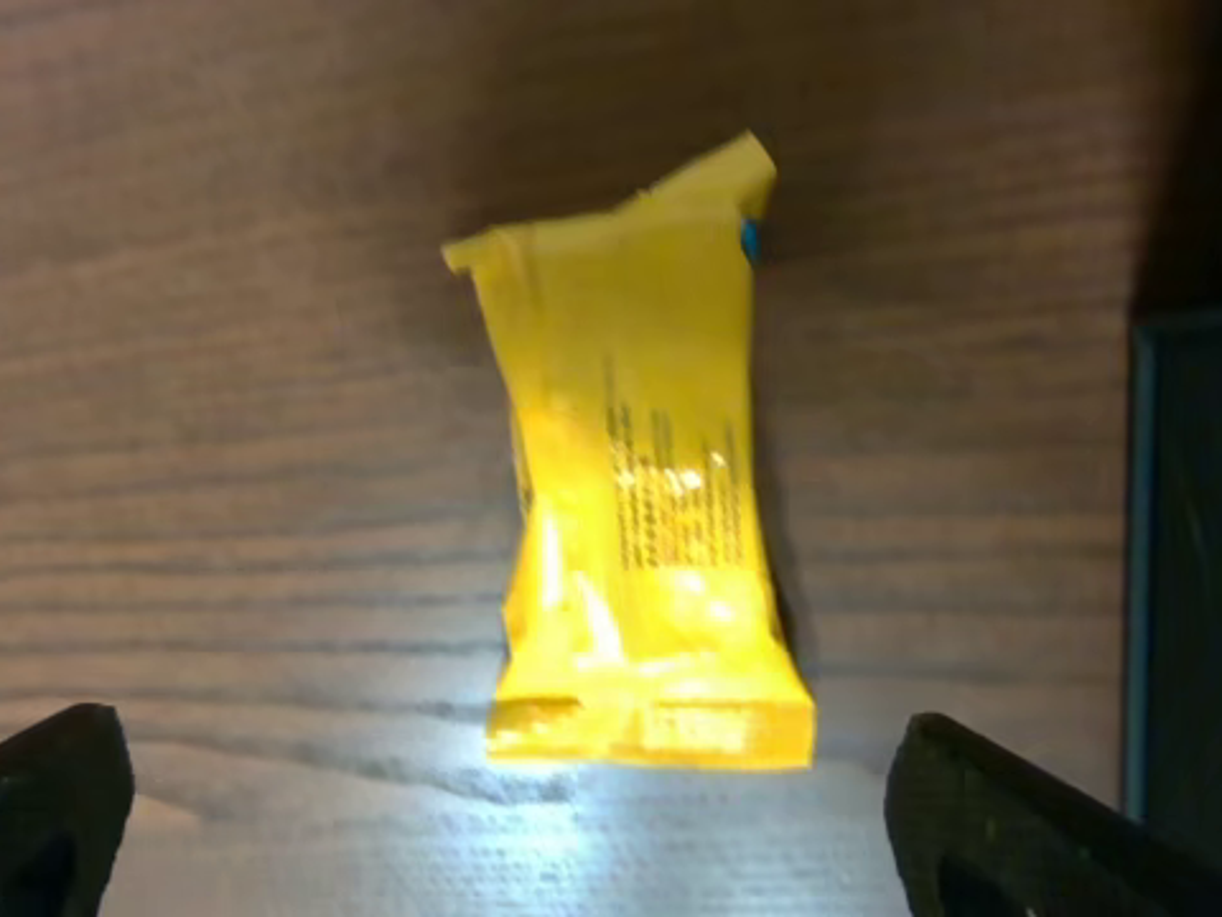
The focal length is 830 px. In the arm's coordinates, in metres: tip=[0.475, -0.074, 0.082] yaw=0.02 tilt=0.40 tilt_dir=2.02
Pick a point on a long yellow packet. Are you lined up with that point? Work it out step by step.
Long yellow packet: pixel (653, 678)
Spot straight below the gripper: (555, 606)
Error right in the picture ≈ 0.020 m
Error up in the picture ≈ -0.014 m
Picture right, in the arm's axes = (cos(yaw), sin(yaw)) = (cos(0.02), sin(0.02)) = (1.000, 0.020)
Picture up, in the arm's axes = (-sin(yaw), cos(yaw)) = (-0.020, 1.000)
Move = error right × picture right + error up × picture up = 0.020 × (1.000, 0.020) + (-0.014) × (-0.020, 1.000) = (0.020, -0.014) m
Target = tip + move = (0.475, -0.074) + (0.020, -0.014) = (0.495, -0.088) m
Distance to move = √(0.020² + (-0.014)²) = 0.024 m
Lined up (within 0.02 m)? 0.024 ≥ 0.02, so no
